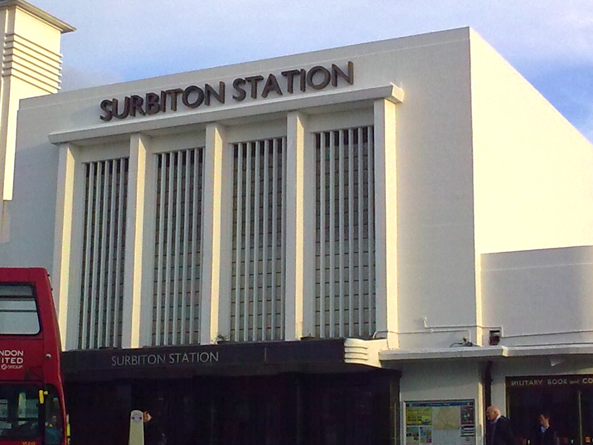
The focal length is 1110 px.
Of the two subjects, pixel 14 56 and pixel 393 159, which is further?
pixel 14 56

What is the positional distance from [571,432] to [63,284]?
43.0 ft

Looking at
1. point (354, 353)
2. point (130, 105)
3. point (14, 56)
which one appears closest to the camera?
point (354, 353)

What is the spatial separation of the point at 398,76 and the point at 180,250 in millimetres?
6762

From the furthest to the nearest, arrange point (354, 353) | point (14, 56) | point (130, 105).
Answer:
point (14, 56) → point (130, 105) → point (354, 353)

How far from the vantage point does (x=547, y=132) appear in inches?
1148

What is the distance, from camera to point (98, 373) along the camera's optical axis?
25.6m

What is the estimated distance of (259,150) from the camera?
26.7 metres

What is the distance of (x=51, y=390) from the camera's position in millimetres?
19237

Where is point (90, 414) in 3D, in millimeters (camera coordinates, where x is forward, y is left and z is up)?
(26985, 5000, -4666)

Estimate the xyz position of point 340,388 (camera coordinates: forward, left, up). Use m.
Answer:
(24.57, -0.97, -3.67)

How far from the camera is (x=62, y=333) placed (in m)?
28.2

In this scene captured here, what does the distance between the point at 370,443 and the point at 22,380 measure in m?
8.31

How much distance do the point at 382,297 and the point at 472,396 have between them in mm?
2870

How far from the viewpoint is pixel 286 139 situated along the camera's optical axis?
85.9 ft

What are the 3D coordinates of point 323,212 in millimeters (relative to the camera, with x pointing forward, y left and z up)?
(25575, -628, 228)

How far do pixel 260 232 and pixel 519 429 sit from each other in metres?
7.51

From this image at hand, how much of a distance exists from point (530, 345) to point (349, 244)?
4.62m

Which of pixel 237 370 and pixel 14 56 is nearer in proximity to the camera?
pixel 237 370

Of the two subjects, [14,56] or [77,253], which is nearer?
[77,253]

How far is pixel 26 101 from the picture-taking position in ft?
99.3

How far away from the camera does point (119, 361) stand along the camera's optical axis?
2460cm

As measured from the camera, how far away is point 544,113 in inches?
1149
